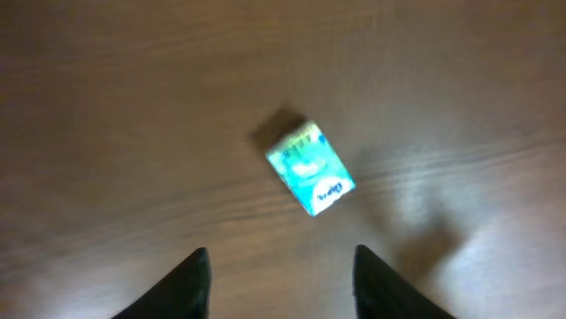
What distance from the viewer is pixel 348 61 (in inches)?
10.85

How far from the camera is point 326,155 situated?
0.861ft

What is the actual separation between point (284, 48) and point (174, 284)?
0.238m

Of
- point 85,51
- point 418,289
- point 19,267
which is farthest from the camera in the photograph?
point 418,289

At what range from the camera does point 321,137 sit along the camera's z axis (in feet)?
0.851

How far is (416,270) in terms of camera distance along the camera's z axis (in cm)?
34.5

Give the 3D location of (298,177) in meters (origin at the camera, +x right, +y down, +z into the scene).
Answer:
(0.013, 0.016, 0.266)

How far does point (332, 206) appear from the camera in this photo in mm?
308

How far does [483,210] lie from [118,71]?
1.363ft

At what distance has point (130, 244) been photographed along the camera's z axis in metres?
0.285

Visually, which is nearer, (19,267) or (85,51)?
(85,51)

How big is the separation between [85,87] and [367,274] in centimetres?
27.5

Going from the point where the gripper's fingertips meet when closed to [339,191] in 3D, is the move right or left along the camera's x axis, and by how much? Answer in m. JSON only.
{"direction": "right", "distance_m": 0.054}

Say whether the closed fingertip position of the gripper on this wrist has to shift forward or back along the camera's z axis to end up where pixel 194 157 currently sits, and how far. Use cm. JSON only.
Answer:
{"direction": "forward", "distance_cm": 18.0}

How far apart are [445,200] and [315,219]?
154mm

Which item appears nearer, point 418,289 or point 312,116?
point 312,116

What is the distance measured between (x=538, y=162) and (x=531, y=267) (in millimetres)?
144

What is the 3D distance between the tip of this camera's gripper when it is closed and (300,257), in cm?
23.4

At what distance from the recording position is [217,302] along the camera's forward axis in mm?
314

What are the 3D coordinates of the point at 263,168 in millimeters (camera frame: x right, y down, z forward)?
(-21, 9, 287)

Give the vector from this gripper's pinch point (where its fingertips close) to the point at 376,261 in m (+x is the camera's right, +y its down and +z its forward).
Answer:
(0.026, -0.006, -0.017)

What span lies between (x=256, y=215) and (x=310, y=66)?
15.7 centimetres

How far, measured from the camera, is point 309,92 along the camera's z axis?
277mm

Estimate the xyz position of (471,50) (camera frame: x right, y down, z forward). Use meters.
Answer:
(0.193, -0.112, 0.291)

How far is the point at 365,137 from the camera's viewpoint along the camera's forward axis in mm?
296

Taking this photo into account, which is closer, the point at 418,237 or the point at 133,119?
the point at 133,119

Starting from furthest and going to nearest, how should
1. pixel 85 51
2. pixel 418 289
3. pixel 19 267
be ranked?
pixel 418 289
pixel 19 267
pixel 85 51
